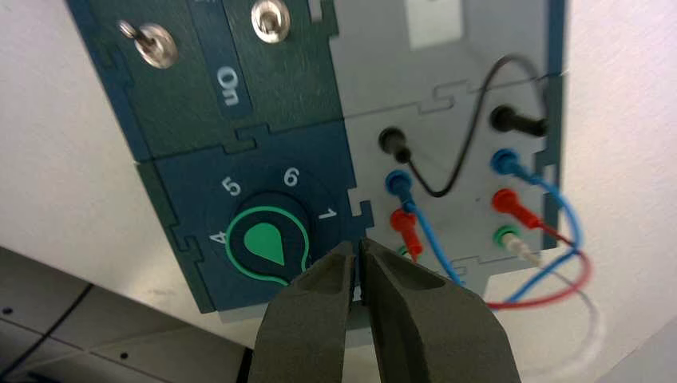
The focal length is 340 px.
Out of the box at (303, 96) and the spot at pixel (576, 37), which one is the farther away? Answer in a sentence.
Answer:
In this photo, of the box at (303, 96) and the spot at pixel (576, 37), the more distant one is the spot at pixel (576, 37).
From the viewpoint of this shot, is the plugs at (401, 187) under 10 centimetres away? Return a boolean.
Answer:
false
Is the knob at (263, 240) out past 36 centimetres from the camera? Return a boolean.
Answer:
false
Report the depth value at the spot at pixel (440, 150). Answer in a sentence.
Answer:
The depth of the spot at pixel (440, 150) is 17.6 centimetres.
